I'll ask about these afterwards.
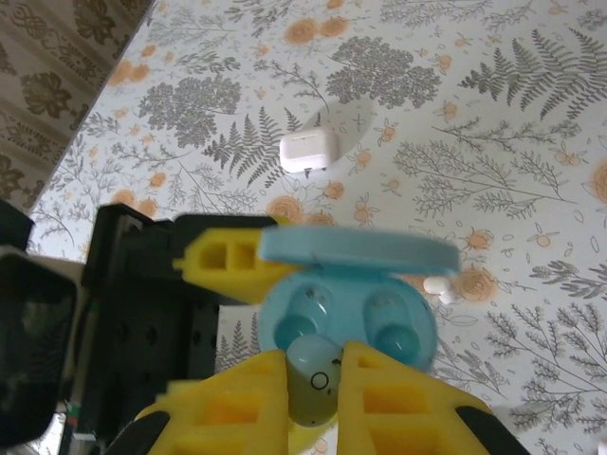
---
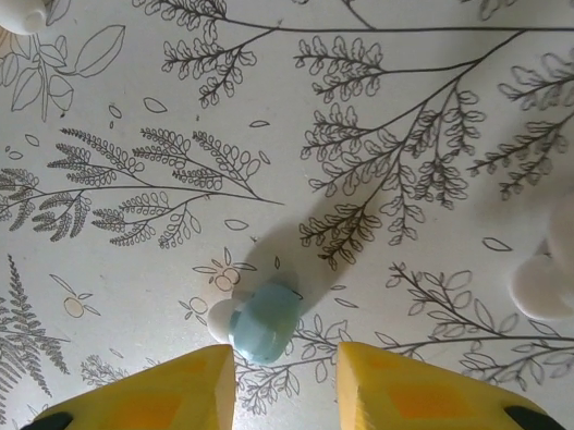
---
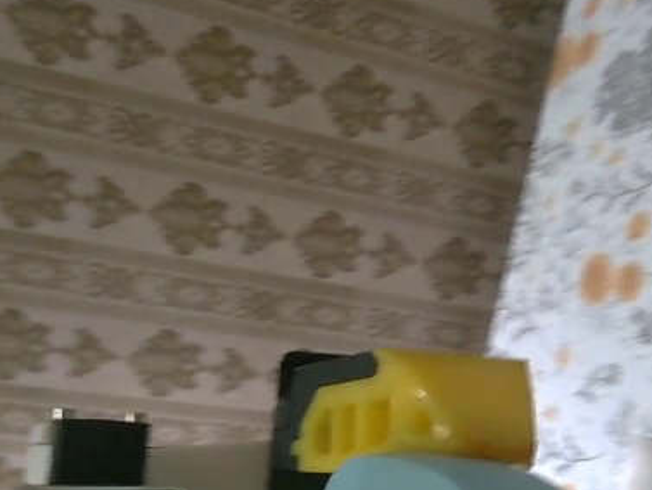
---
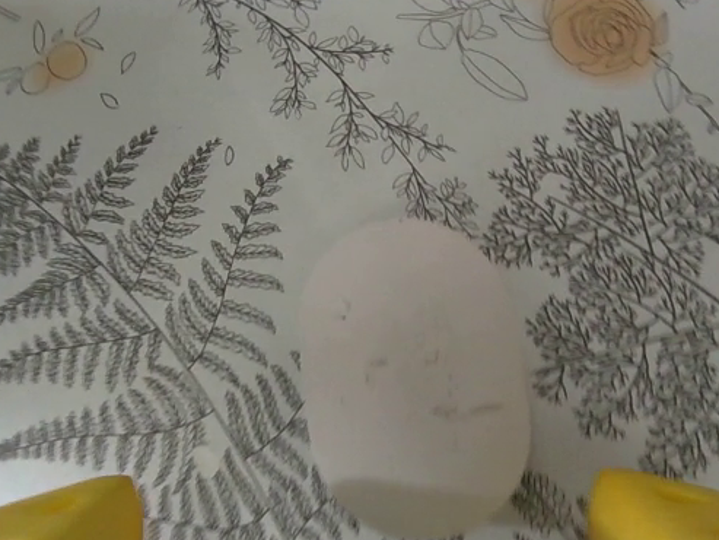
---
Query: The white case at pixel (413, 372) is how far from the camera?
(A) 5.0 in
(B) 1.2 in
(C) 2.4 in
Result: A
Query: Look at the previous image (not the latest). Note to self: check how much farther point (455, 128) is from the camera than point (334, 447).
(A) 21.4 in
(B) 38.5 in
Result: A
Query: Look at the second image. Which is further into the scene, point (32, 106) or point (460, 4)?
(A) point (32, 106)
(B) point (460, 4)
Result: A
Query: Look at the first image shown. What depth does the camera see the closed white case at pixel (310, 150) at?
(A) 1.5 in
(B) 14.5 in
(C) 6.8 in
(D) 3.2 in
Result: B
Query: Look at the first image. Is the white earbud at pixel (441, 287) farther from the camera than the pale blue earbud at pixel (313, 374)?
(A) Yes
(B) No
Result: A
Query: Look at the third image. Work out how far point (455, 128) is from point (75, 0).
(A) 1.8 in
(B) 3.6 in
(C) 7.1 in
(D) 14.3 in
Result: D
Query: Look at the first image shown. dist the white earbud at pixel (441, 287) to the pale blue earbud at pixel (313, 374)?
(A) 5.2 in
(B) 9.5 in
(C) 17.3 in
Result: B
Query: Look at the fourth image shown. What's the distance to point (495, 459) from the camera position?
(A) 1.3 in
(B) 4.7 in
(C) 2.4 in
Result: B
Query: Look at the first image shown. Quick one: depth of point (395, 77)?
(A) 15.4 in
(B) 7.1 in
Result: A
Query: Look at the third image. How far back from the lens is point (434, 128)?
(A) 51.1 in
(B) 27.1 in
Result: B
